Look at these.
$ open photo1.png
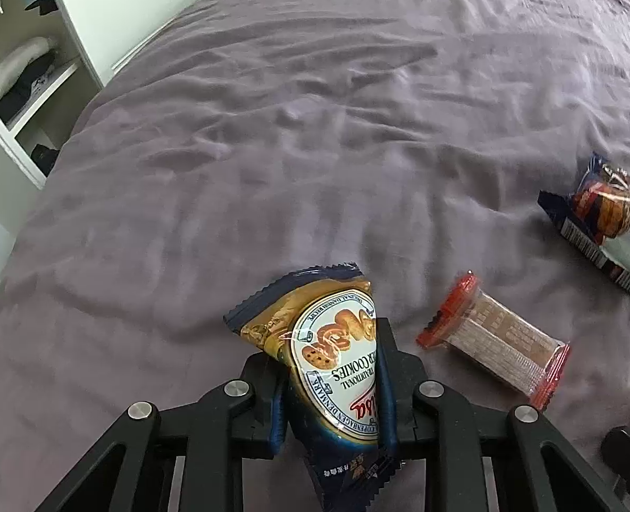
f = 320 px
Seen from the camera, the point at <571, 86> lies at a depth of 7 inches.
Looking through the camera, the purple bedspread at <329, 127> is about 7 inches away.
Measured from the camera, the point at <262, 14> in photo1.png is 12 inches away.
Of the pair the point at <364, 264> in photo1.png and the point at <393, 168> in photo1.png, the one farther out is the point at <393, 168> in photo1.png.
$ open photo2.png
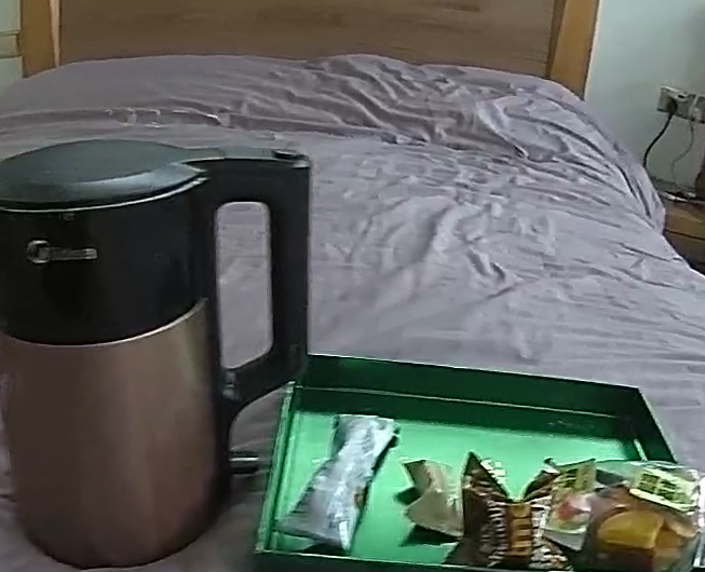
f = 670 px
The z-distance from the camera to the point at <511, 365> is 23 inches.
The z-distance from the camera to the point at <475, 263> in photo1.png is 5 inches.
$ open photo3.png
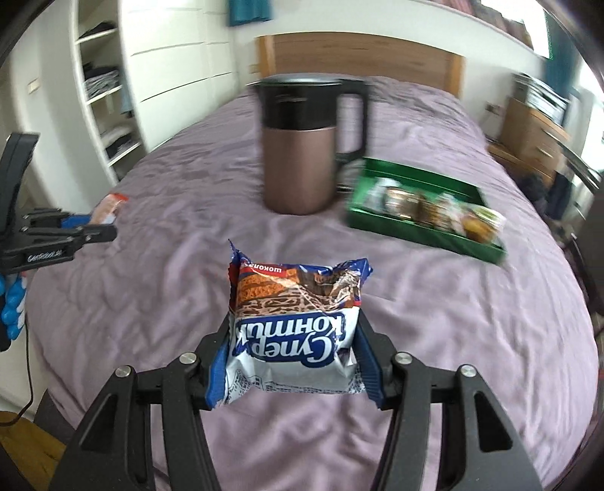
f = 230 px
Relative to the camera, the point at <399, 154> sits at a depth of 21 inches.
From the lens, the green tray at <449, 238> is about 12 inches away.
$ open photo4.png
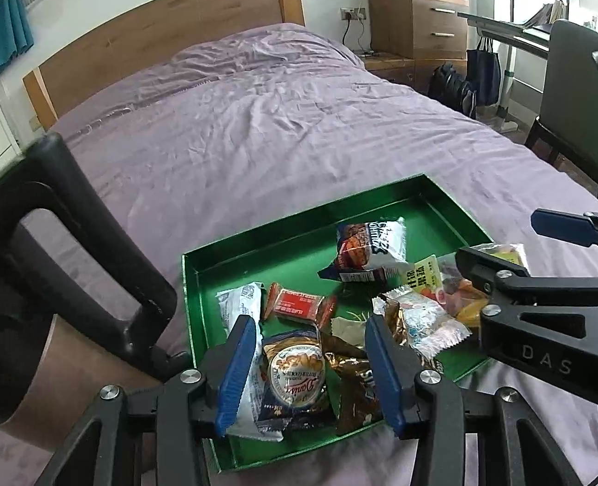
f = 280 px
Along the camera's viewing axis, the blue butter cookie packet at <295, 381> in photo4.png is 7 inches out.
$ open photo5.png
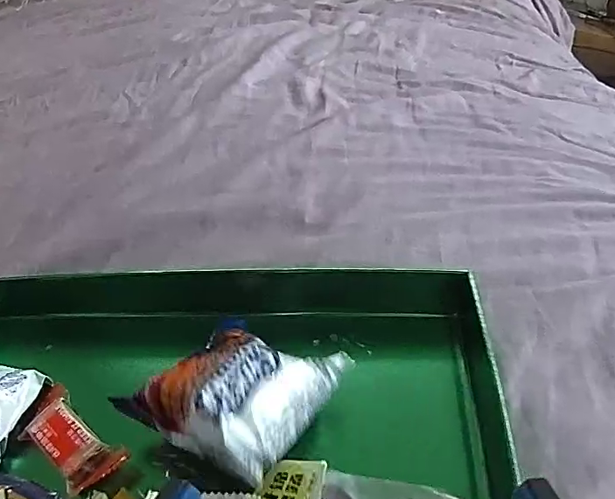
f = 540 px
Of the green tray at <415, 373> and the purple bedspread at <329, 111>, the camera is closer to the green tray.
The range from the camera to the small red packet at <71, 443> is 9 inches.
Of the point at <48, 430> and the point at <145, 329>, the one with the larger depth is the point at <145, 329>.
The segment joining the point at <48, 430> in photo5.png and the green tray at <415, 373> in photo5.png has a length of 7 inches.
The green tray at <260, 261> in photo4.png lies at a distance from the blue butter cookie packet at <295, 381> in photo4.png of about 6 inches.
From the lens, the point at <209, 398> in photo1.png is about 3 inches away.
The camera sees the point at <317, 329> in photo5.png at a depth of 11 inches.
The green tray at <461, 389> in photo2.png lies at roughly 21 inches from the camera.
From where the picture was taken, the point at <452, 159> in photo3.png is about 22 inches away.
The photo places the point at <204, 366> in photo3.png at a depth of 3 inches.
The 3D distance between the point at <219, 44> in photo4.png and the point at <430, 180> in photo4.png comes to 46 inches.
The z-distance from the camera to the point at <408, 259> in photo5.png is 13 inches.
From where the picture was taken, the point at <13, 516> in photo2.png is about 15 inches away.
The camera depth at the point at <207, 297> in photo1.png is 5 inches.
